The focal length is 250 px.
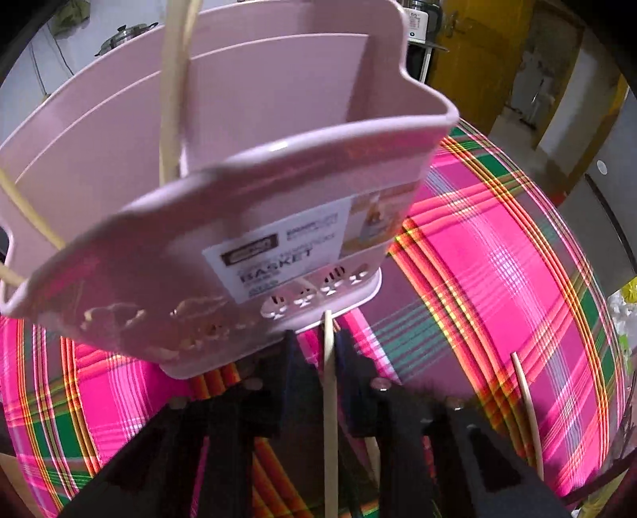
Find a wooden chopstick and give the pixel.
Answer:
[329, 399]

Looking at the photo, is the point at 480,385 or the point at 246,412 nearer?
the point at 246,412

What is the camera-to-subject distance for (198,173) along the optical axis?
32 millimetres

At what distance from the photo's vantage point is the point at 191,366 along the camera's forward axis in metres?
0.113

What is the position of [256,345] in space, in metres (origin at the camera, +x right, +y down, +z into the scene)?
(-0.031, 0.038, 0.122)

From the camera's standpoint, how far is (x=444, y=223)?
16.3 cm

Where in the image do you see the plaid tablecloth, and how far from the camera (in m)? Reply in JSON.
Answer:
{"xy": [498, 247], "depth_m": 0.155}

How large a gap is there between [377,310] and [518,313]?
0.367 feet

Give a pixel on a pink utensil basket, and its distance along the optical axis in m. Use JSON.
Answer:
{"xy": [247, 191], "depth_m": 0.039}

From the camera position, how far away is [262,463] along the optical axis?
96mm

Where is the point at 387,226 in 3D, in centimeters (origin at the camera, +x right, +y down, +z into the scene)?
(2.5, -1.6, 8.0)

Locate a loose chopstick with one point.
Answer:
(528, 407)

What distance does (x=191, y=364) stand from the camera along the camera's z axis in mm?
112

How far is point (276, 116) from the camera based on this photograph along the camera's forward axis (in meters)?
0.071

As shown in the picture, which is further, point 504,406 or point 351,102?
point 504,406

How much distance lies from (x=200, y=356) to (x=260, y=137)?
0.338ft

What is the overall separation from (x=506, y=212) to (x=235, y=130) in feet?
0.758

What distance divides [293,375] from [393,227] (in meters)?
0.066

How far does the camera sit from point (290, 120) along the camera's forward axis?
0.075 meters

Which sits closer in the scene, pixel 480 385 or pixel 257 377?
pixel 257 377

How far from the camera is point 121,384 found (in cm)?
10.9
